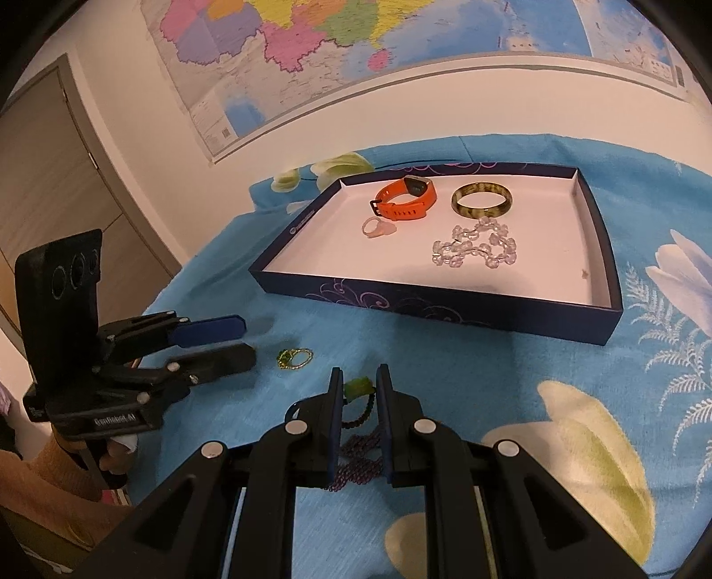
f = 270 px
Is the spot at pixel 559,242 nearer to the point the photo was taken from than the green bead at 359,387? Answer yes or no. no
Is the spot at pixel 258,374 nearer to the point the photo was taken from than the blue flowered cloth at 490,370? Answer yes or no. no
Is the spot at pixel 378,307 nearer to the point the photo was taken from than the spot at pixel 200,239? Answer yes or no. yes
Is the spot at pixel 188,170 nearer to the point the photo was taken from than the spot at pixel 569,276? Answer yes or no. no
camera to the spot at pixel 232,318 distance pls 18.3 cm
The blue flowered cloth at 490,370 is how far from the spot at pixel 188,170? 89.1 cm
